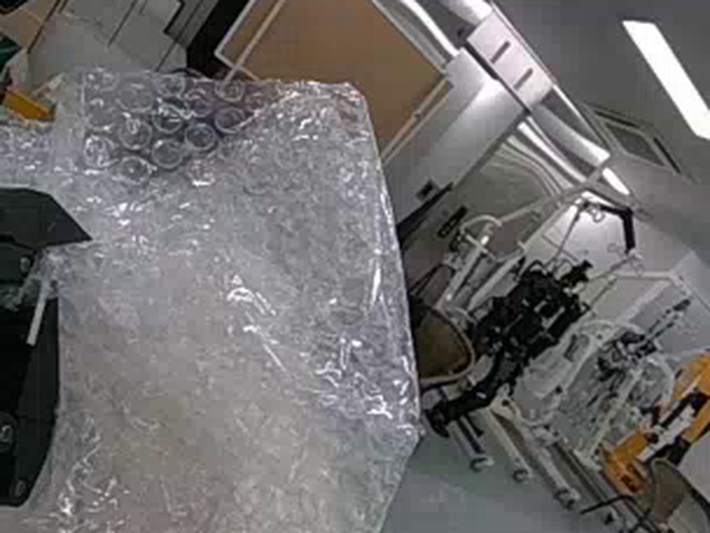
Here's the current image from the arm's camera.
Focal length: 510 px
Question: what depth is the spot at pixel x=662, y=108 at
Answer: 4019 millimeters

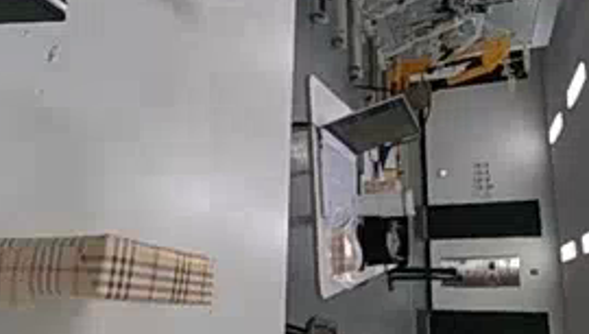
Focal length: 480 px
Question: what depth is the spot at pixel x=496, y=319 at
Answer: 9766 millimeters

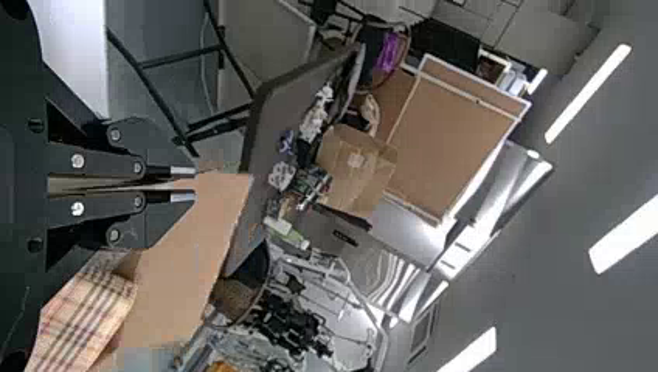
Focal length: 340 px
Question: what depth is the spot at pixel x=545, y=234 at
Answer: 3234 millimeters

